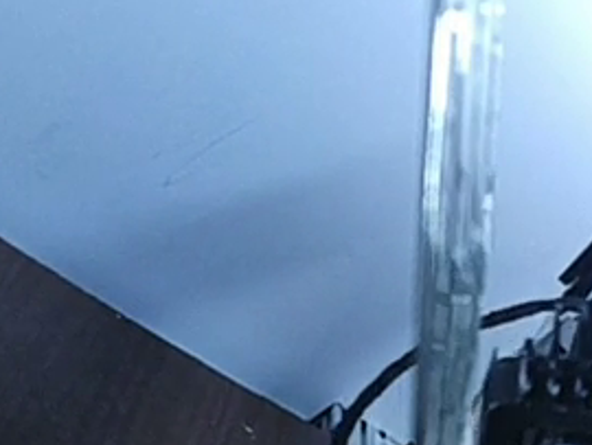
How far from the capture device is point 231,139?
785 millimetres

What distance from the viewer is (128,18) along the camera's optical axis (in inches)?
29.50

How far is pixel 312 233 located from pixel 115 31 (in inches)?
12.10

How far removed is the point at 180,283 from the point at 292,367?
167 millimetres

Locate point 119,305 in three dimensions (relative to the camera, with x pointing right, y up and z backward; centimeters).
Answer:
(-21.0, -9.5, -86.0)

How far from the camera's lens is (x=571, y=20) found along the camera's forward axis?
70.5 centimetres

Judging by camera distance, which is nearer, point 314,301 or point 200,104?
point 200,104

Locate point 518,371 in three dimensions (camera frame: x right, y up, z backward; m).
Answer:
(0.041, -0.027, -0.131)

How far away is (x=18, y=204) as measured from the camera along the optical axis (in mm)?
835

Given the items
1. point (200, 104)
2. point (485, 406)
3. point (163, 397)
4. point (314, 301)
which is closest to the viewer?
point (485, 406)

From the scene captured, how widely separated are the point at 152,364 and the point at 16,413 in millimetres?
190

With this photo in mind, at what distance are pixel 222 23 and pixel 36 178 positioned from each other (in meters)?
0.279

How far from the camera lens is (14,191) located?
0.829 metres

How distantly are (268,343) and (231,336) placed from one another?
0.045 metres

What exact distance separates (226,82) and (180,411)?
1.108ft

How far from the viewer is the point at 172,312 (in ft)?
2.829

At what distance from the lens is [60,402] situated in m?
0.630

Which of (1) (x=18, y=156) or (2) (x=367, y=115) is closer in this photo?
(2) (x=367, y=115)

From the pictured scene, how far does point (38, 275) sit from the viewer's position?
76.4 centimetres

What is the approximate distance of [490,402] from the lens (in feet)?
0.436

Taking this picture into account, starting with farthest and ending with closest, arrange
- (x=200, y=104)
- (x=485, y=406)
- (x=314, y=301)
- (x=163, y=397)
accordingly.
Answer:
(x=314, y=301) > (x=200, y=104) > (x=163, y=397) > (x=485, y=406)

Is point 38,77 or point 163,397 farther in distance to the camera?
point 38,77

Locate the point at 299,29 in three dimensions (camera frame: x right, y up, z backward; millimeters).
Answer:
(0, 196, -737)
